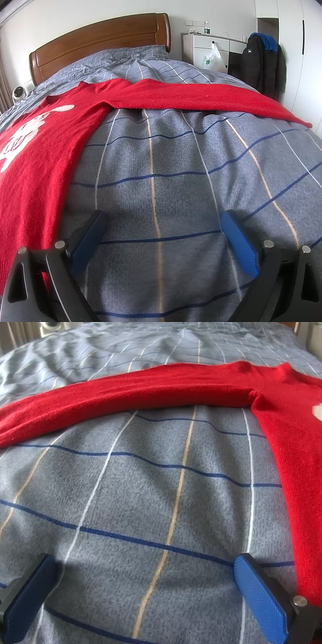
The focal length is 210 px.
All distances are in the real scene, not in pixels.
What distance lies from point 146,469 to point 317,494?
0.11 metres

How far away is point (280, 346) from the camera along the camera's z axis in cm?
73.3

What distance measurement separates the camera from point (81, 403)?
15.2 cm

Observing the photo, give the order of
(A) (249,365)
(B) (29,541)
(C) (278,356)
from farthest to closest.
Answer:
(C) (278,356), (A) (249,365), (B) (29,541)

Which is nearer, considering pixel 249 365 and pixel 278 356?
pixel 249 365

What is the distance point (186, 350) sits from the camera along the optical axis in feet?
1.13

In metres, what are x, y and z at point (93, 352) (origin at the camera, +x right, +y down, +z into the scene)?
(-0.121, -0.252, 0.332)

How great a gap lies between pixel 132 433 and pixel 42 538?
9.0 cm

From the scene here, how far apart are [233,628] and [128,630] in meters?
0.04

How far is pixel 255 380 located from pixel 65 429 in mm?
239

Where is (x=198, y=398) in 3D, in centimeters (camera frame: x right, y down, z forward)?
(3.3, -7.4, 17.2)

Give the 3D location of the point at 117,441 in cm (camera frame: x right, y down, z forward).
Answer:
(-2.9, -2.9, 13.9)

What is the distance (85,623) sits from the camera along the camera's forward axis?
7.0 cm

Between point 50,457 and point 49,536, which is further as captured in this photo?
point 50,457

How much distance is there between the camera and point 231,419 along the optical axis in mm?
167

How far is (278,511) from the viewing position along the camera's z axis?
105 millimetres

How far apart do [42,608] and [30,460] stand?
0.10 m

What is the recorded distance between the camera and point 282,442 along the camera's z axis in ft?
0.46

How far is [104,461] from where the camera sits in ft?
0.42

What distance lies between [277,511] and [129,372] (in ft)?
0.78

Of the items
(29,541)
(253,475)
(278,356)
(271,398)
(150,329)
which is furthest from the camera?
(150,329)

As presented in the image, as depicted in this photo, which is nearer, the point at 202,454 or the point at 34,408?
the point at 202,454

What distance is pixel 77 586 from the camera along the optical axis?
80mm
